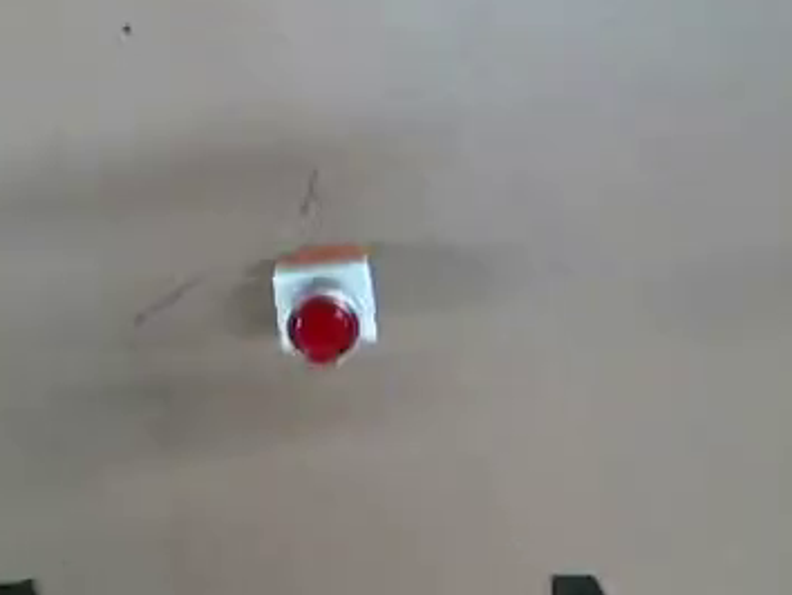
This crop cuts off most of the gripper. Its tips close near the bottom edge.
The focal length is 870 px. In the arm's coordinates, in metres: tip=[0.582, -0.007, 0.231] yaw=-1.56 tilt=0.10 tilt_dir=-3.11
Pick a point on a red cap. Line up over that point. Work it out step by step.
Red cap: at (321, 320)
Going straight down, the gripper lands at: (327, 349)
Error right in the image ≈ -0.002 m
Error up in the image ≈ 0.008 m
Image right, in the arm's axes = (cos(yaw), sin(yaw)) = (cos(-1.56), sin(-1.56)) = (0.011, -1.000)
Image up, in the arm's axes = (-sin(yaw), cos(yaw)) = (1.000, 0.011)
Move = error right × image right + error up × image up = -0.002 × (0.011, -1.000) + 0.008 × (1.000, 0.011) = (0.008, 0.002) m
New position = tip + move = (0.582, -0.007) + (0.008, 0.002) = (0.590, -0.005) m
Distance to move = √(0.008² + 0.002²) = 0.008 m
Lined up before moving (within 0.02 m)? 0.008 < 0.02, so yes
